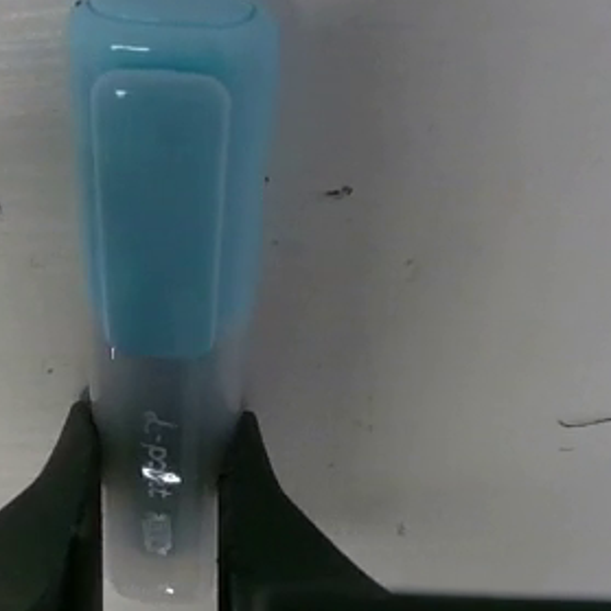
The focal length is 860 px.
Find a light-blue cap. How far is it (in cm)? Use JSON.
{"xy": [174, 58], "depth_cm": 9.3}
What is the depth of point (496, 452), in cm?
15.6
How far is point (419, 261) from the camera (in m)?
0.125
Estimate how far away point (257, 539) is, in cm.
9.5
